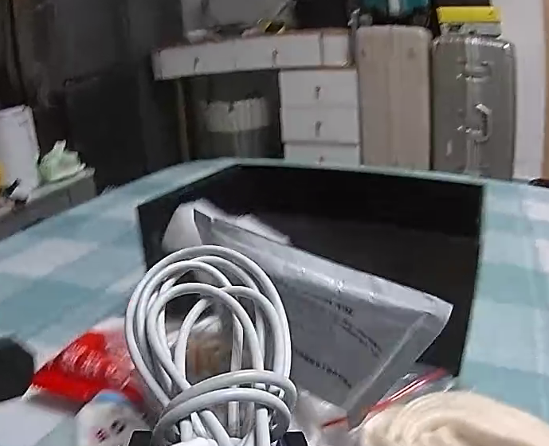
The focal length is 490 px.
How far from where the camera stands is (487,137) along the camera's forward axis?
1798 mm

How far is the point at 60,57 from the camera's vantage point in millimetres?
2446

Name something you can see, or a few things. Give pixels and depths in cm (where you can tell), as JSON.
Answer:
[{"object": "grey pouch", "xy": [354, 318], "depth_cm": 15.8}, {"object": "coiled white cable", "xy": [222, 414]}]

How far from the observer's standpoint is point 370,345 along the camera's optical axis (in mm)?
158

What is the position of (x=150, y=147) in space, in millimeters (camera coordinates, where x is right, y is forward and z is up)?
(-618, 2427, 398)

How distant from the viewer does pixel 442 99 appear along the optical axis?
1.852m

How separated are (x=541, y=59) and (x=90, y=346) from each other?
2443mm

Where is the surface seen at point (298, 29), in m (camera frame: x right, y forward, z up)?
(0.122, 2.060, 0.869)

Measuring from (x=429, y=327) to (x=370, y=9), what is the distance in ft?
6.610

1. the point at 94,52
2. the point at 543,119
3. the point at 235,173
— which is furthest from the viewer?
the point at 94,52

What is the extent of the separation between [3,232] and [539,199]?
3.338 ft

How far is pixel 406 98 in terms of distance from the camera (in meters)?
1.908

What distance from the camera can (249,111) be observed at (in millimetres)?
2218

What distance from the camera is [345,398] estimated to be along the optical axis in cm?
16.3

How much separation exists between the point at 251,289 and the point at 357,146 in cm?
199.2

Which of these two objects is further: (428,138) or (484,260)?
(428,138)

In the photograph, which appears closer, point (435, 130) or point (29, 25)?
point (435, 130)

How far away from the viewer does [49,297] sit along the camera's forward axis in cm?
31.9
